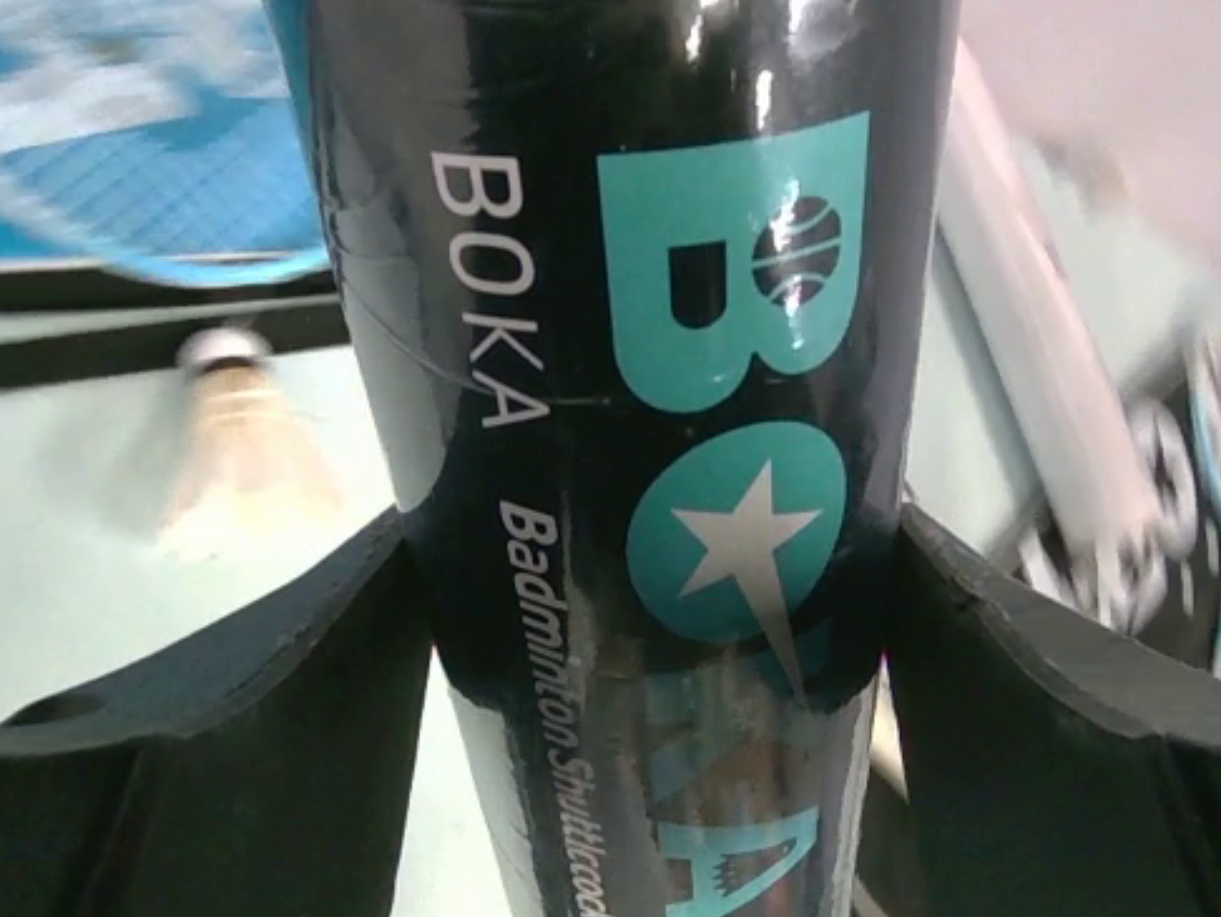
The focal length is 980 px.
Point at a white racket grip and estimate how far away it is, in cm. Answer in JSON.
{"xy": [1063, 398], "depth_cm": 63.0}
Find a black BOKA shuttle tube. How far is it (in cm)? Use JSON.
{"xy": [616, 46], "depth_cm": 7.6}
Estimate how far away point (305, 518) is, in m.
0.390
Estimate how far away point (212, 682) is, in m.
0.082
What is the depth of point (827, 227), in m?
0.089
